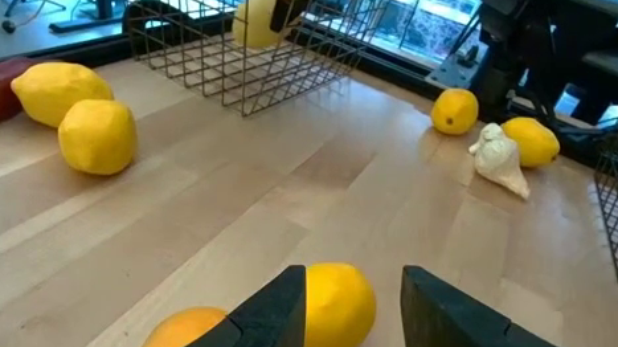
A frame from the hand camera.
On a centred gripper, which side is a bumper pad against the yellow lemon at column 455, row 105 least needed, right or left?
Left.
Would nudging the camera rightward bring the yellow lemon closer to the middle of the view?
Yes.
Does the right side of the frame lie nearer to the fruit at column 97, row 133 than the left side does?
No.
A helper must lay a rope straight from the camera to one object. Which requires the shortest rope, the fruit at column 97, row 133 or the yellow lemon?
The fruit.
